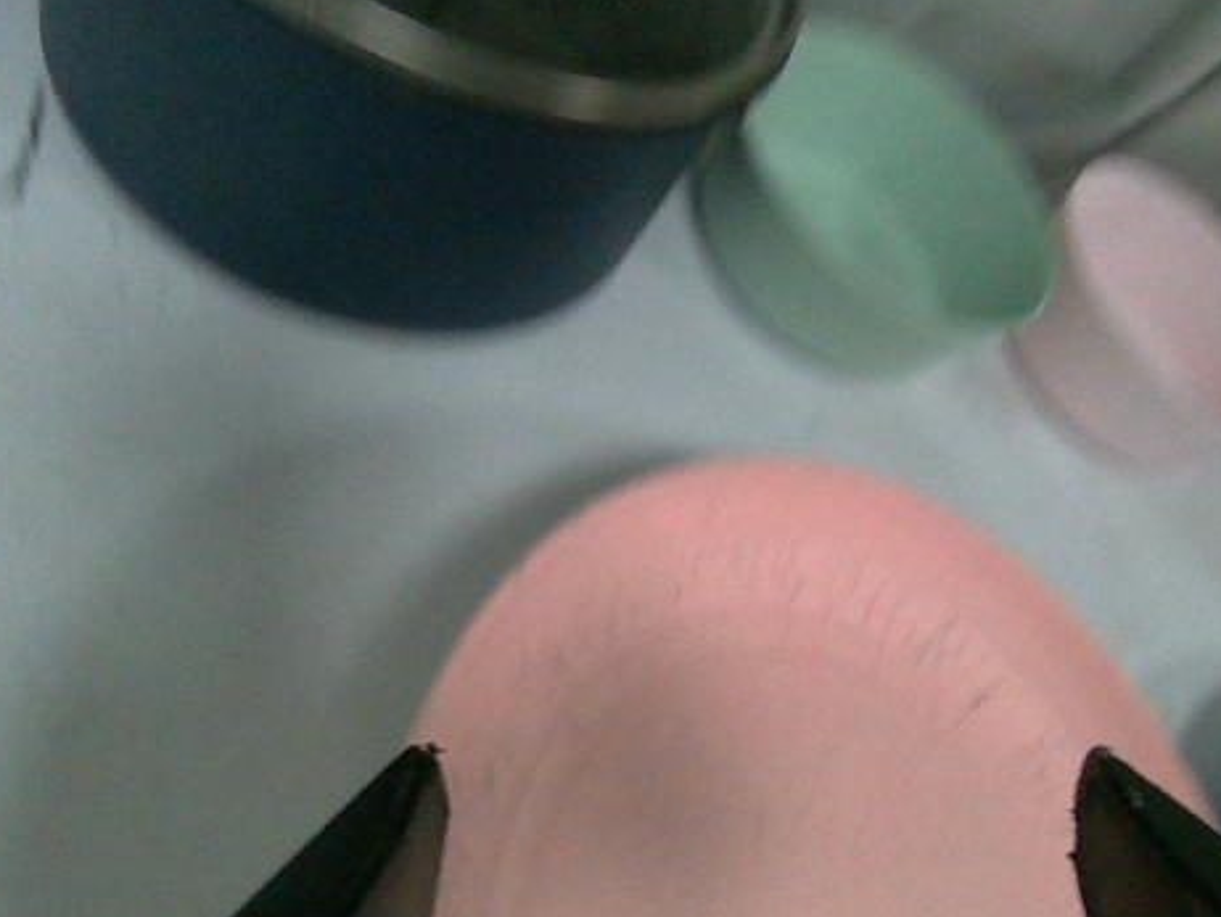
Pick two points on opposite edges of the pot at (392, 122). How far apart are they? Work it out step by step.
Actual span: about 15.2 cm
Edges: (62, 108), (741, 108)
Apparent span = 741 - 62 = 679 px
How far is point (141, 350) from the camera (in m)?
0.227
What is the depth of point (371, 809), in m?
0.088
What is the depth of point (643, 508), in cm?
22.6
